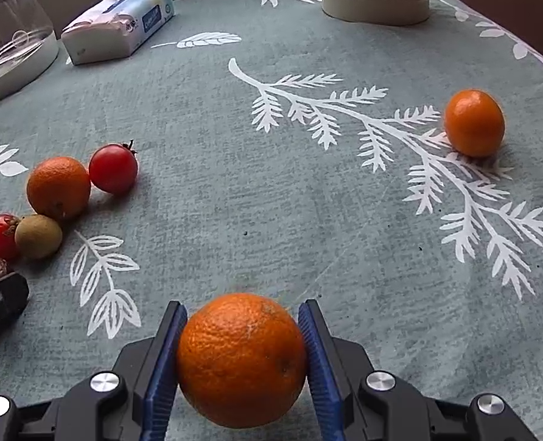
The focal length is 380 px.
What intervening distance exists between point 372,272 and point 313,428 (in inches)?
2.71

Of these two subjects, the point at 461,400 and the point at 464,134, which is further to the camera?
the point at 464,134

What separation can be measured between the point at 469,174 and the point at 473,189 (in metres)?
0.01

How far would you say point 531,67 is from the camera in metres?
0.25

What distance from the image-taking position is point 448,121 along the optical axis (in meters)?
0.19

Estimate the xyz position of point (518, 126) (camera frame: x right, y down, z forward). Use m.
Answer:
(0.165, -0.060, 0.203)

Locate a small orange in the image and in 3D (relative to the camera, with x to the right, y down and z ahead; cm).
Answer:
(475, 121), at (11.2, -5.3, 17.8)

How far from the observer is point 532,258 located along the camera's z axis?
0.14m

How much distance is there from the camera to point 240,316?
0.316 ft

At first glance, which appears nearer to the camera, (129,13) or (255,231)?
(255,231)

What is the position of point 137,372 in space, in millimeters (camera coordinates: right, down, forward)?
(-31, 36, 80)

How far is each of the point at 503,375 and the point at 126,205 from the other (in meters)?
0.21

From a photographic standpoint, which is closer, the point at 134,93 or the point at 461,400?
the point at 461,400

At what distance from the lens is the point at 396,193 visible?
0.18m

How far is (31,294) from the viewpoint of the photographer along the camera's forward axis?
6.62 inches

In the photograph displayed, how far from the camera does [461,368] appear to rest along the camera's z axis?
0.12 meters

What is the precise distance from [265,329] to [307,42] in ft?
0.93

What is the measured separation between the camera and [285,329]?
3.85 inches
